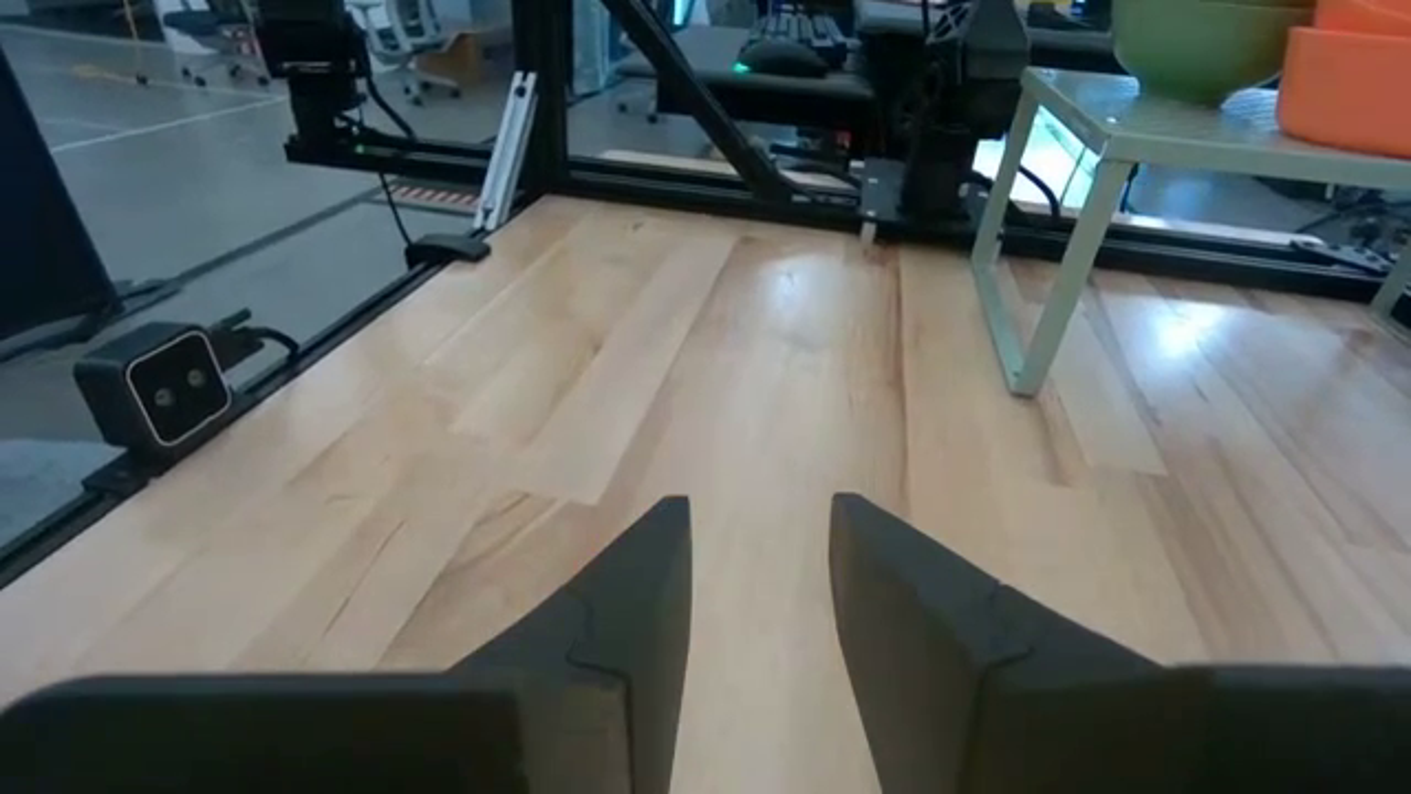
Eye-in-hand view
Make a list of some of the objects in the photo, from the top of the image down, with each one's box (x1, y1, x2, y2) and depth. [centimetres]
- orange bowl: [1277, 29, 1411, 159]; 34.4 cm
- black computer mouse: [736, 40, 829, 77]; 95.8 cm
- black camera: [73, 322, 234, 461]; 30.9 cm

